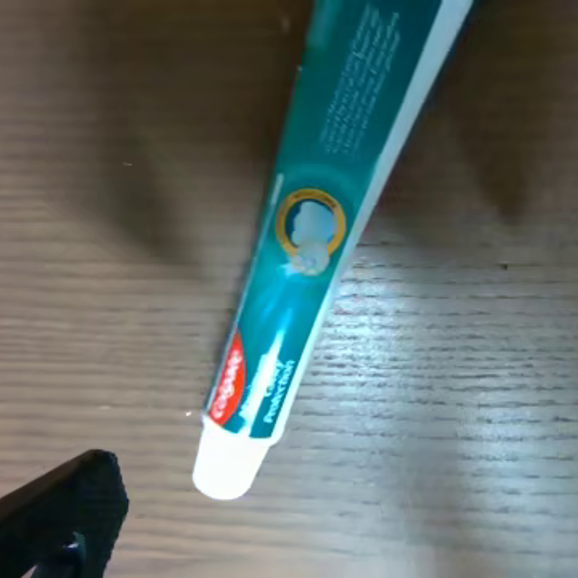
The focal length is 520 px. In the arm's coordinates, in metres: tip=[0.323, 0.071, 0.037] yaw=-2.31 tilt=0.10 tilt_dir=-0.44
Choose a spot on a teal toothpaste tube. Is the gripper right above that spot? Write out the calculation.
Teal toothpaste tube: pixel (379, 40)
Where the gripper would land: (360, 350)
Offset right in the picture ≈ 0.003 m
Offset up in the picture ≈ 0.075 m
Picture right, in the arm's axes = (cos(yaw), sin(yaw)) = (cos(-2.31), sin(-2.31)) = (-0.674, -0.739)
Picture up, in the arm's axes = (-sin(yaw), cos(yaw)) = (0.739, -0.674)
Move = offset right × picture right + offset up × picture up = 0.003 × (-0.674, -0.739) + 0.075 × (0.739, -0.674) = (0.053, -0.053) m
Goal = tip + move = (0.323, 0.071) + (0.053, -0.053) = (0.376, 0.018) m
Length of the move = √(0.053² + (-0.053)²) = 0.075 m
Lined up (within 0.02 m)? 0.075 ≥ 0.02, so no
